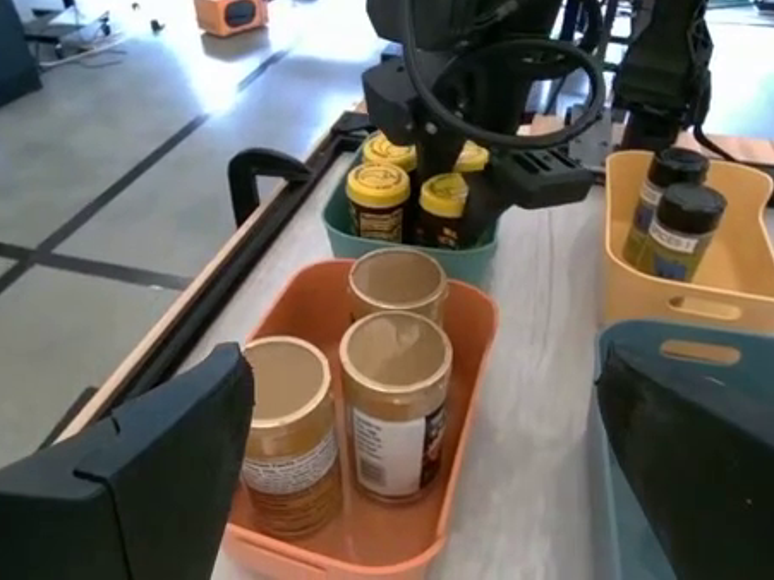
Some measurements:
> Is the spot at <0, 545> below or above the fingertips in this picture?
below
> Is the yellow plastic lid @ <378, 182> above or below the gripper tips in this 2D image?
above
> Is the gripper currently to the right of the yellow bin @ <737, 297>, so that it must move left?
no
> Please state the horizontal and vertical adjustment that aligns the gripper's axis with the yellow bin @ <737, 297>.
right: 232 millimetres, down: 84 millimetres
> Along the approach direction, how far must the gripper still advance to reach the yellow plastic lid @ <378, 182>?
330 millimetres
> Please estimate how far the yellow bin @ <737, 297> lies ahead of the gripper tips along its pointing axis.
246 millimetres
